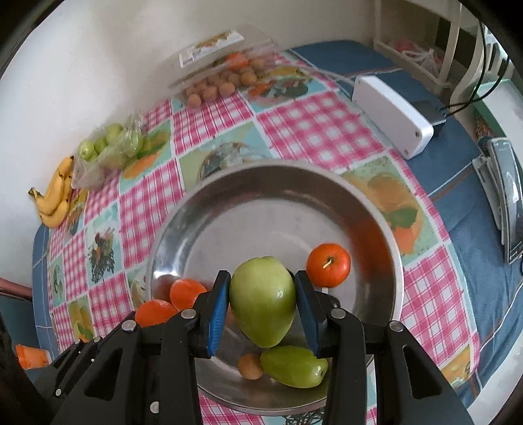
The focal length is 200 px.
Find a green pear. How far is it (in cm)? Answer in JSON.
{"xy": [263, 301], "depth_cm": 9.5}
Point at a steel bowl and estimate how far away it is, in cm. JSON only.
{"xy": [274, 183], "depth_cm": 18.8}
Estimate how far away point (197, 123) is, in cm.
26.2
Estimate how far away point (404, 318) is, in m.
0.134
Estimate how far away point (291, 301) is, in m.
0.101
